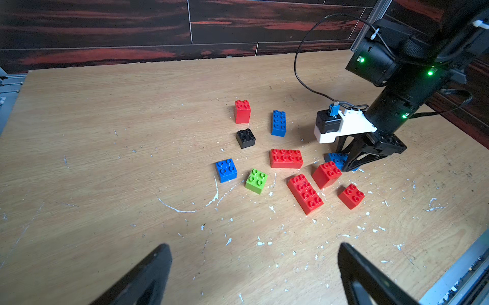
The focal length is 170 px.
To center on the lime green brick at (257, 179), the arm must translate right.
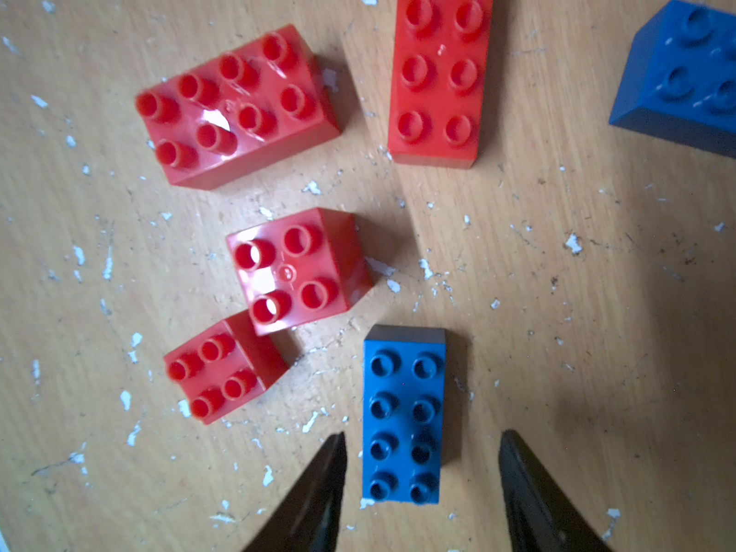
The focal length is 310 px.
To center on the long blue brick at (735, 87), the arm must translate right.
